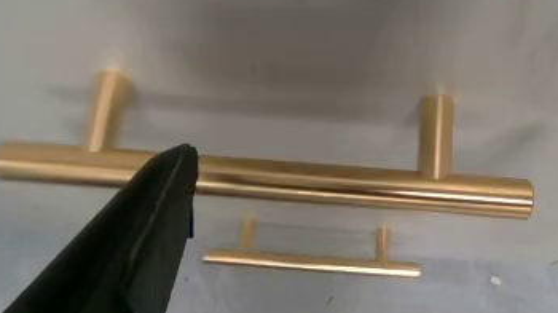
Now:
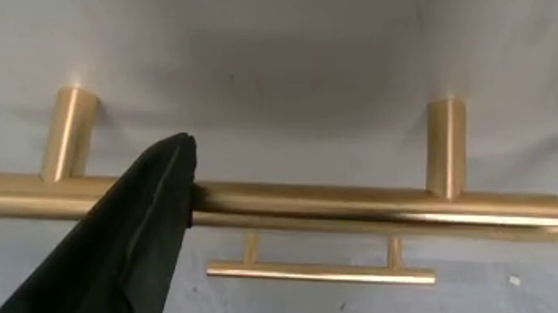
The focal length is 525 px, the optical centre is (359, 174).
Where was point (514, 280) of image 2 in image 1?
[495, 280]
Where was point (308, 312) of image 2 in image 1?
[296, 304]
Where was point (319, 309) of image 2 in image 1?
[307, 302]
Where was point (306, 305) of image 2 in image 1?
[294, 298]
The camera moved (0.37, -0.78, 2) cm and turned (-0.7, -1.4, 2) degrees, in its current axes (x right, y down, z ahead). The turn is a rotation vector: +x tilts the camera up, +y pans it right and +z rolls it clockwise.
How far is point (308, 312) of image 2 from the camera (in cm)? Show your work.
Same point in image 1: (296, 304)
Lens distortion: small
Without the rotation = (296, 304) rotated by (0.7, 1.4, -2) degrees = (314, 299)
Shift in y = 299 - 312 = -13 px
Pixels from centre = 299 - 174 = 125 px
Depth = (focal length * move down - pixels from centre * move ahead) / shift = (525 * (-0.78) - 125 * 2) / (-13) = (-409.5 - 250) / (-13) = -659.5 / (-13) = 50.7 cm
